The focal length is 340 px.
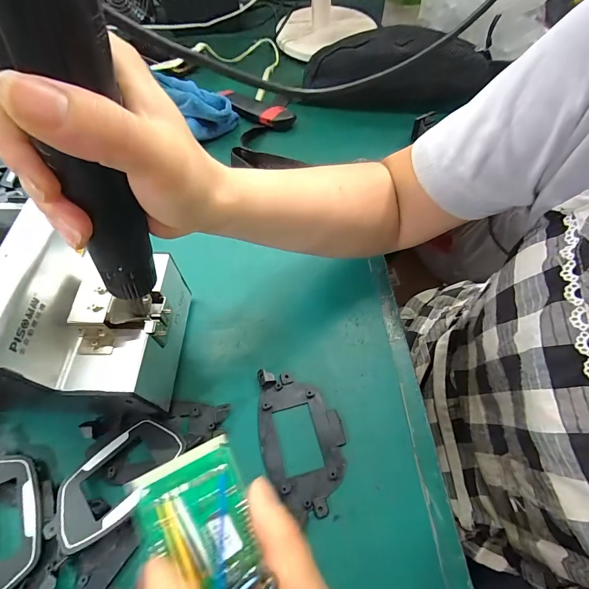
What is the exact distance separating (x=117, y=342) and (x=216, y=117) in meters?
0.370

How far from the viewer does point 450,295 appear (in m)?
0.498

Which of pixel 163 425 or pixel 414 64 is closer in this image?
pixel 163 425

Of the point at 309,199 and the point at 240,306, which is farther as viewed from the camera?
the point at 240,306

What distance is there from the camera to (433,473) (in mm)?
276

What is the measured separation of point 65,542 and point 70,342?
14.4cm

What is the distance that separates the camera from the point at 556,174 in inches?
9.00

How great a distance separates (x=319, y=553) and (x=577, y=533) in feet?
0.572

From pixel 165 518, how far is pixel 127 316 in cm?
14.6

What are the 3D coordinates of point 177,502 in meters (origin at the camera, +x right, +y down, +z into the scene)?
(-0.058, 0.104, 0.167)

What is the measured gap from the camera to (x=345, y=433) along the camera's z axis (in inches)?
11.65

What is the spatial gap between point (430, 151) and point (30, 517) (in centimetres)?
42.9

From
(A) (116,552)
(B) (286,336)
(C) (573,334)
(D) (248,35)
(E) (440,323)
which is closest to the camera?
(C) (573,334)

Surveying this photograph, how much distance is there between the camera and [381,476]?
11.16 inches

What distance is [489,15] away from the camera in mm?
490

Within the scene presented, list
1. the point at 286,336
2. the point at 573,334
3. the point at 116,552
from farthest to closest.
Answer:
the point at 286,336, the point at 116,552, the point at 573,334

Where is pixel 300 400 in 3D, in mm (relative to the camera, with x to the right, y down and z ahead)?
(6, 97, 308)

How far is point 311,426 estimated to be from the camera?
298mm

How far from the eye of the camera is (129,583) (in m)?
0.241

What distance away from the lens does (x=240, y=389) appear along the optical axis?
31.9 cm

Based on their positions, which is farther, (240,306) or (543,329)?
(240,306)

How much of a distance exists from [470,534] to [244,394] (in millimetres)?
275

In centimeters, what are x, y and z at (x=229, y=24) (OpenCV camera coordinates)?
(-12.4, -51.5, 64.1)
